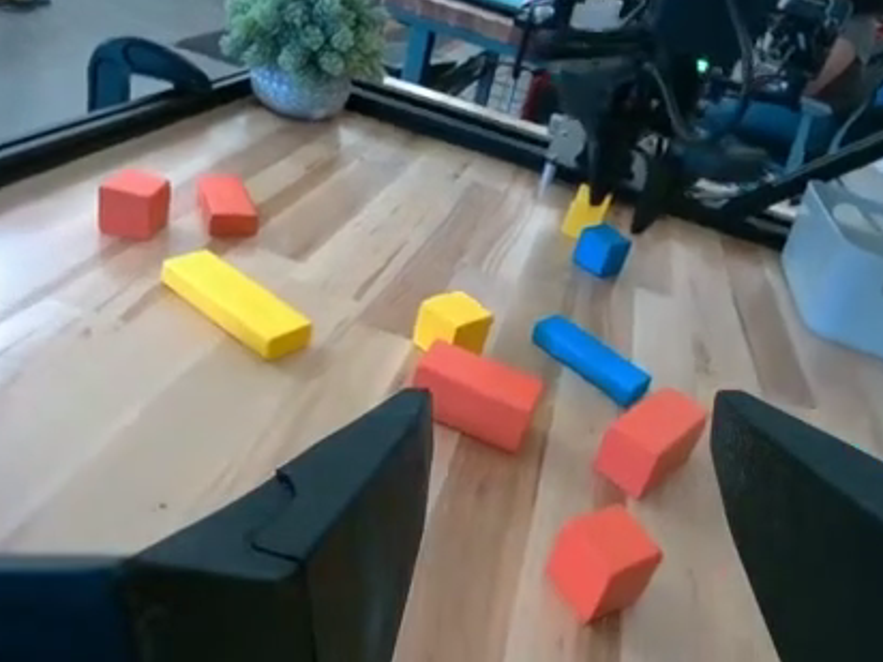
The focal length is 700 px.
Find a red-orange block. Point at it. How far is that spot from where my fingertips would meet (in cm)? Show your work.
Where the fingertips would meet: pixel (585, 425), depth ≈ 11.0 cm
Red-orange block: pixel (605, 558), depth ≈ 26.9 cm
Forward = object depth - fingertip depth = 26.9 - 11.0 = 15.9 cm
Right of the fingertips ≈ 2.3 cm
Down from the fingertips ≈ 7.9 cm
Total distance = sqrt(forward^2 + right^2 + down^2) = sqrt(15.9^2 + 2.3^2 + 7.9^2) = 17.9 cm
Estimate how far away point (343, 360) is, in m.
0.377
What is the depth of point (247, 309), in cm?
36.7
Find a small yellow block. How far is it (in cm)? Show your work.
Pixel: (453, 318)
Edge pixels: (417, 320), (492, 323)
Size in pixels = sqrt((492 - 417)^2 + (323 - 320)^2) = 75 px
Real size ≈ 4.3 cm
Distance = focal length * real size / size in pixels = 700 * 4.3 / 75 = 40.1 cm
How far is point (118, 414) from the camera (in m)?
0.301
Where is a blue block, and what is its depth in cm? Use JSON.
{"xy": [566, 341], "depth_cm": 43.4}
